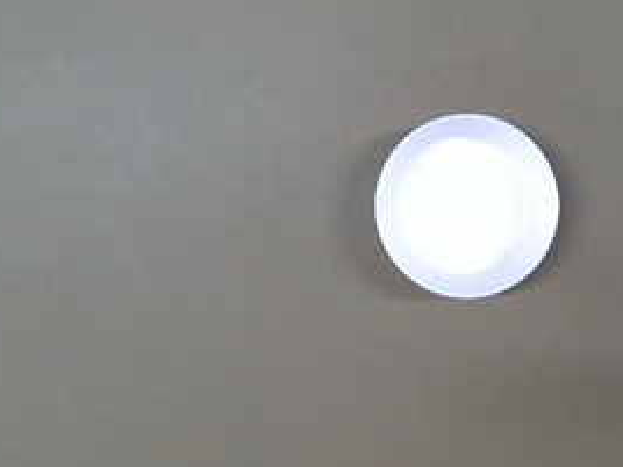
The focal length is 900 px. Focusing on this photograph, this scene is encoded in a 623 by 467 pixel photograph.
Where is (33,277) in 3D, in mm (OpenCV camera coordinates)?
(-194, 31, 662)

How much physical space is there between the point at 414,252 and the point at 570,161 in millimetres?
126

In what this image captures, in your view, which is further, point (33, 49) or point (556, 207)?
point (33, 49)

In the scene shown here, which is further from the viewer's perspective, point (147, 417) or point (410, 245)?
point (147, 417)

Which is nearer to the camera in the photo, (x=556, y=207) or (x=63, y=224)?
(x=556, y=207)

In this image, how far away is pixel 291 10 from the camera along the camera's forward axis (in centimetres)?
63.2

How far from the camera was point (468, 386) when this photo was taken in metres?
0.63

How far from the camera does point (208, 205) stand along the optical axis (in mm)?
645

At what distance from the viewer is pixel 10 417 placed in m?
0.67

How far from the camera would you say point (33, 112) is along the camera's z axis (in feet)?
2.15

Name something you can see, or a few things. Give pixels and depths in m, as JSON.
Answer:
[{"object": "white bowl", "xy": [470, 207], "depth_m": 0.619}]

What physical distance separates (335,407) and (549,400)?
0.498 ft

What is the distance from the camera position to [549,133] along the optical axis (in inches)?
24.22

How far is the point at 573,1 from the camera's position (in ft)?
2.00

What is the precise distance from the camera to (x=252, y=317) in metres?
0.65

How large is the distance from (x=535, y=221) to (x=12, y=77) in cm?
37.6

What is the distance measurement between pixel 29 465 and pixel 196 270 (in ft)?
0.61

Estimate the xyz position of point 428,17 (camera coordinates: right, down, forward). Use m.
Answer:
(0.082, -0.150, 0.621)
